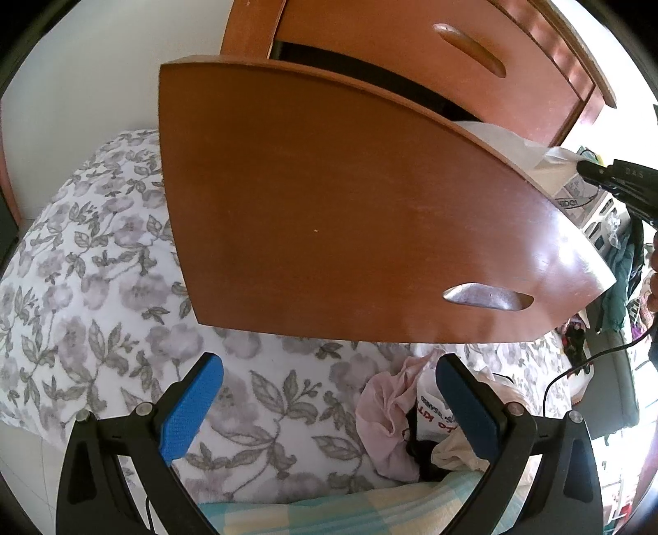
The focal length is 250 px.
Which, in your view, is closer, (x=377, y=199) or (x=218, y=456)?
(x=377, y=199)

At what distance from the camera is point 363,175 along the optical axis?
7.2 centimetres

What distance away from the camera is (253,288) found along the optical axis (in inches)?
4.58

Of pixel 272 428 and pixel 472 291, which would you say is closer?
pixel 472 291

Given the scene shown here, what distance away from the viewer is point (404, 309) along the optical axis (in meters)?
0.140

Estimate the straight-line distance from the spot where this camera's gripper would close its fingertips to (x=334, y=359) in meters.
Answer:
0.170

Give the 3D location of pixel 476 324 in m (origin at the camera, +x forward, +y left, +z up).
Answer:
(0.172, -0.116, -0.033)

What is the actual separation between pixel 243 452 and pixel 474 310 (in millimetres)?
243

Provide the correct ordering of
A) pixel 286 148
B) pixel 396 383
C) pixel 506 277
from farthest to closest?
1. pixel 396 383
2. pixel 506 277
3. pixel 286 148

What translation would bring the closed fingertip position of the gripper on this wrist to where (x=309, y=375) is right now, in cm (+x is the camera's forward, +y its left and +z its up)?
(13.9, 2.1, -7.0)

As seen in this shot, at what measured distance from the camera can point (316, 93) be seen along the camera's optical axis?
50 mm

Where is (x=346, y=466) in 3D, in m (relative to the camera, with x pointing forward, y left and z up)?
(0.219, -0.019, -0.197)

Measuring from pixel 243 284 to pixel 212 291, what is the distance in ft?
0.061

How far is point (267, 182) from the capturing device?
7.1 cm

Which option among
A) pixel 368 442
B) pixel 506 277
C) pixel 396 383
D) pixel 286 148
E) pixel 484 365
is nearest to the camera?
pixel 286 148

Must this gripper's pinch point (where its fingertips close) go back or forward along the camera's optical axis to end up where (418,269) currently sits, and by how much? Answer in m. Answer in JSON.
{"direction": "back", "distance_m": 0.020}

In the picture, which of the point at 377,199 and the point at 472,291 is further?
the point at 472,291

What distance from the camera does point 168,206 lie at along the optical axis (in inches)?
2.88

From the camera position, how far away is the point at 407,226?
0.292ft

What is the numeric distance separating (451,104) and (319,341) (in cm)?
34.8

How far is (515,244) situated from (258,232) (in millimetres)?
117

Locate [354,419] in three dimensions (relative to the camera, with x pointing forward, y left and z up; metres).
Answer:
(0.254, -0.029, -0.154)

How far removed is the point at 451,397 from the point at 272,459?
205 mm

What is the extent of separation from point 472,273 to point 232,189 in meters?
0.116

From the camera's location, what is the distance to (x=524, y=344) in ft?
1.376

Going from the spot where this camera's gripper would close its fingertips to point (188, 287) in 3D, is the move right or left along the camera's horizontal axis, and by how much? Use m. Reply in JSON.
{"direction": "left", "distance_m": 0.070}

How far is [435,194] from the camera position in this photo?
0.252 feet
